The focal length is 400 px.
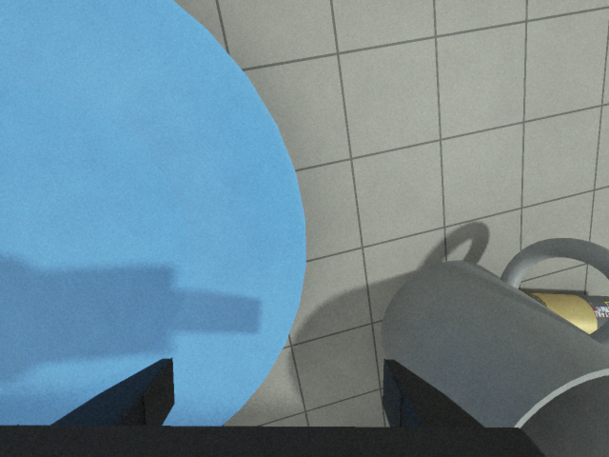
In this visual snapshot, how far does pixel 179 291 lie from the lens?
199 millimetres

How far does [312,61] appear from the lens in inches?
7.19

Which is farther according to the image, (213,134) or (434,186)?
(434,186)

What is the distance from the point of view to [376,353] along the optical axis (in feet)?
0.798

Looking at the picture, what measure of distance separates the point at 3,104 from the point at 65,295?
0.087 meters

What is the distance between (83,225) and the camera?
0.180 metres

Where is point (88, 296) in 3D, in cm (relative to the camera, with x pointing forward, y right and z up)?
(19.0, -10.4, -3.3)

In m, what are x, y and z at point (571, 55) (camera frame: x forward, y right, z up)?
(0.209, 0.141, 0.091)

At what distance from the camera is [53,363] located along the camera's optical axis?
197mm

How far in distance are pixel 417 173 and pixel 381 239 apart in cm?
4.0

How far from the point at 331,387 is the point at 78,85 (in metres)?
0.208

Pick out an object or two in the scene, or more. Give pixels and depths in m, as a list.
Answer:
- plate (137, 211): 0.183 m
- mug (507, 348): 0.161 m

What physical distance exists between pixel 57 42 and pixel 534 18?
0.714 ft

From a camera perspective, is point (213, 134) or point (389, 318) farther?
point (389, 318)

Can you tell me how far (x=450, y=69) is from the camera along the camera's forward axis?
0.648 feet

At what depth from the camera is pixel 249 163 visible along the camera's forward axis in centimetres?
17.6

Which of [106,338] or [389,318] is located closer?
[106,338]

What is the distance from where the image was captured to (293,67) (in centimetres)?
18.2
